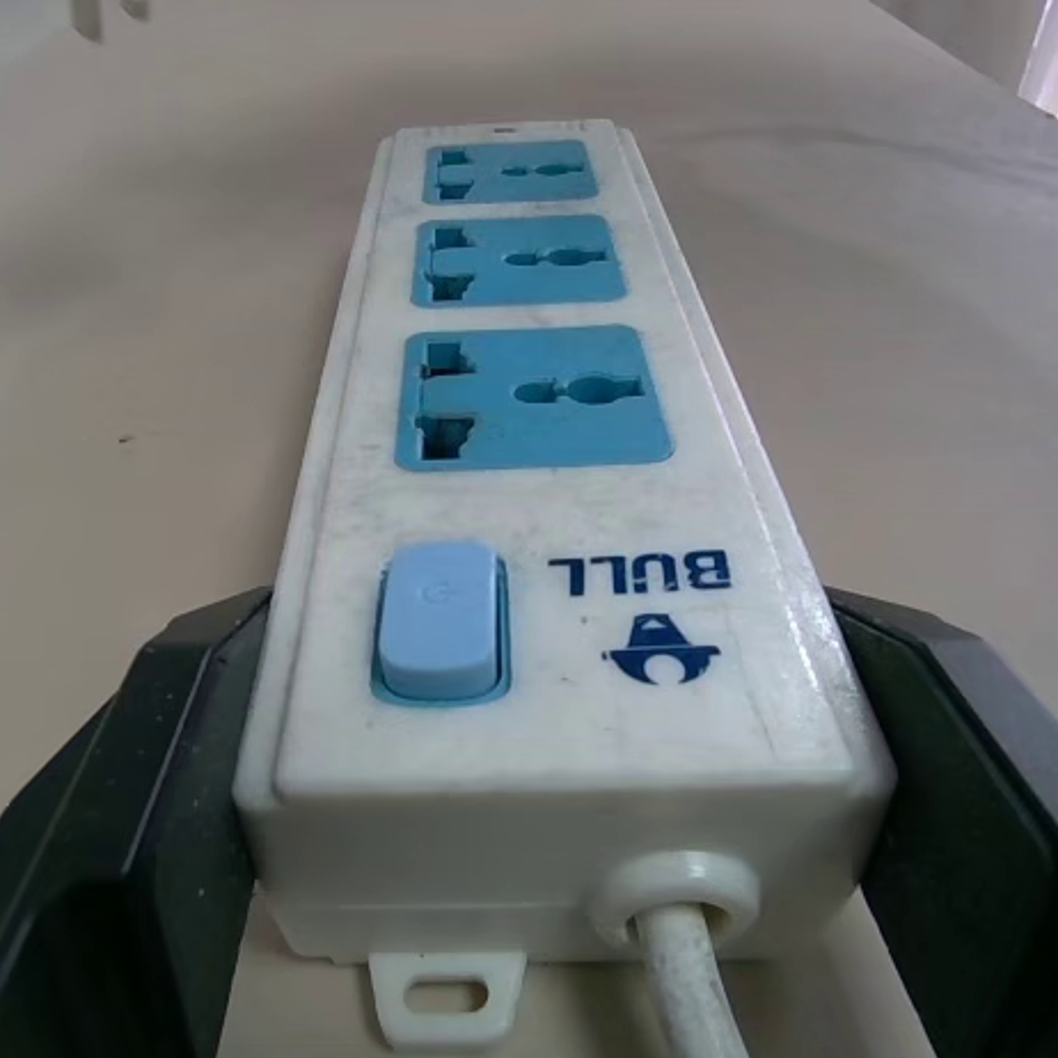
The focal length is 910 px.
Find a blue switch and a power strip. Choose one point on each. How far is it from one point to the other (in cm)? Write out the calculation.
Blue switch: at (440, 624), depth ~ 8.4 cm
Power strip: at (557, 708), depth ~ 8.0 cm
Difference across the image ~ 1.3 cm
Depth difference = 8.4 - 8.0 = 0.4 cm
Distance = sqrt(difference across the image**2 + depth difference**2) = sqrt(1.3**2 + 0.4**2) = 1.4 cm
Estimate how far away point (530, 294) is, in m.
0.143
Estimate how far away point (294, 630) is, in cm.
9.0
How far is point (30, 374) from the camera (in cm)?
18.8
